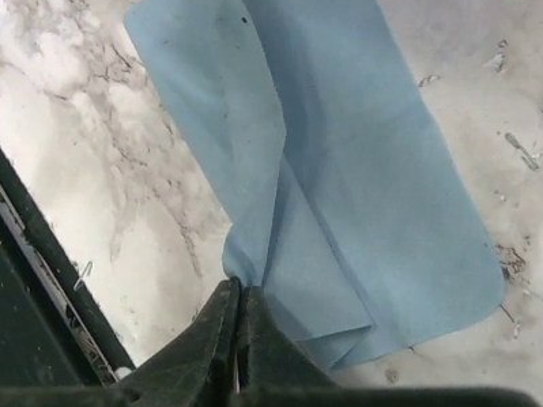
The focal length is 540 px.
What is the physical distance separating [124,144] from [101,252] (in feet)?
0.13

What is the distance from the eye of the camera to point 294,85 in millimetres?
169

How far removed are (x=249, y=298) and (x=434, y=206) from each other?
59mm

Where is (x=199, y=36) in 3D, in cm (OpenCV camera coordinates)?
(-2.4, -5.5, 17.8)

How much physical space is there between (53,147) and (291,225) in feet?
0.35

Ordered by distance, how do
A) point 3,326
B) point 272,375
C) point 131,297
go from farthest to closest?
point 3,326
point 131,297
point 272,375

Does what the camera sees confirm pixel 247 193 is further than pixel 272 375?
Yes

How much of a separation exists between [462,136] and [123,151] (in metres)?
0.12

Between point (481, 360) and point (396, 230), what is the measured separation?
0.04 m

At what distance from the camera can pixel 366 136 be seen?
159 millimetres

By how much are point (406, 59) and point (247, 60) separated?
0.05 m

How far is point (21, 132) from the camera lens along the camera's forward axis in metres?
0.21

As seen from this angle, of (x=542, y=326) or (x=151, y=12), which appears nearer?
(x=542, y=326)

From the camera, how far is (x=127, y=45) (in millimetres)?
196

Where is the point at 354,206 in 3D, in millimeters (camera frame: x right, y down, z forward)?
(24, 1, 158)

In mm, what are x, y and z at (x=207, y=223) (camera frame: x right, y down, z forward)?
(-21, 7, 176)

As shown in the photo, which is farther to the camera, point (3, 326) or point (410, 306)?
point (3, 326)

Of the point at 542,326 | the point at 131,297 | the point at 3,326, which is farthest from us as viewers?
the point at 3,326

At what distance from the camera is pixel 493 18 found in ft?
0.49

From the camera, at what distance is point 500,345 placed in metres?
0.14

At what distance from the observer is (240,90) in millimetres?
160

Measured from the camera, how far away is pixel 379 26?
0.530 feet

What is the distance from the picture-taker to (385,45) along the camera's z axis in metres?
0.16
